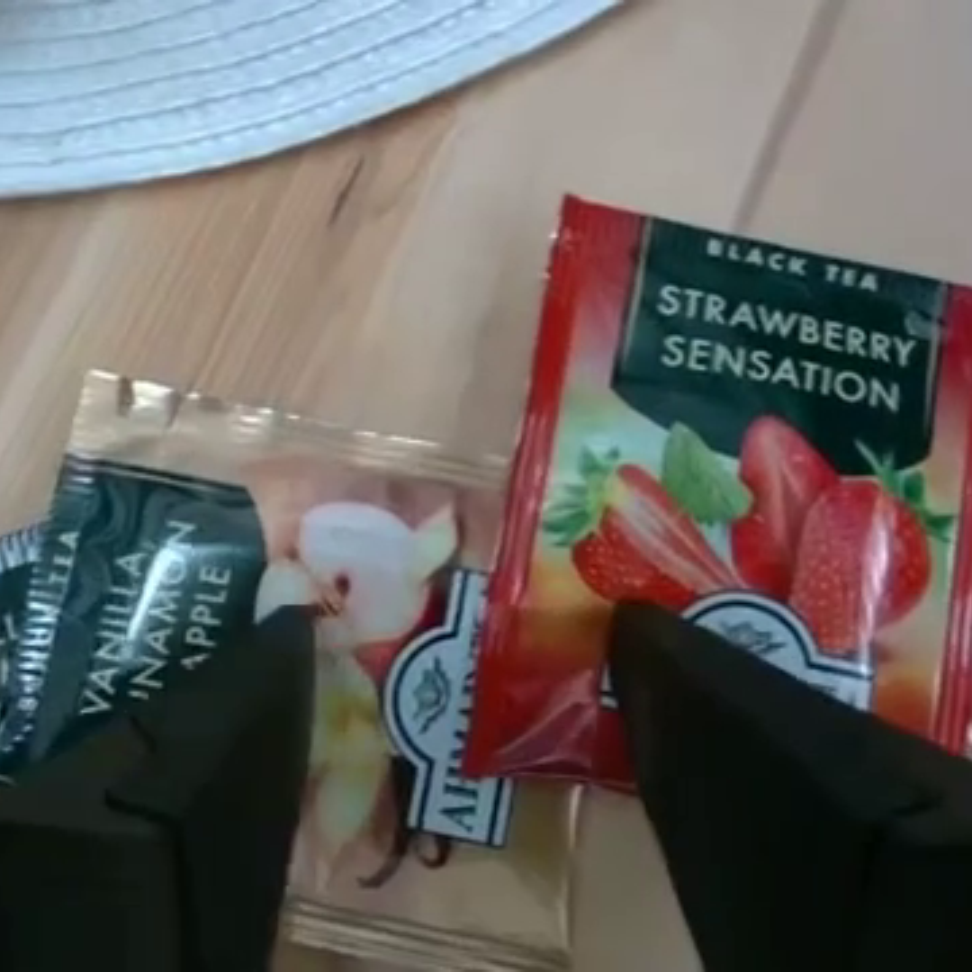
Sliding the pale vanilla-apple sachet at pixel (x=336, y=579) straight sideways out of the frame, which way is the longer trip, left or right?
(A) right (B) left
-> A
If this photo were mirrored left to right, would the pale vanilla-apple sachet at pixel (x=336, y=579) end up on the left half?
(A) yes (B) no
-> B
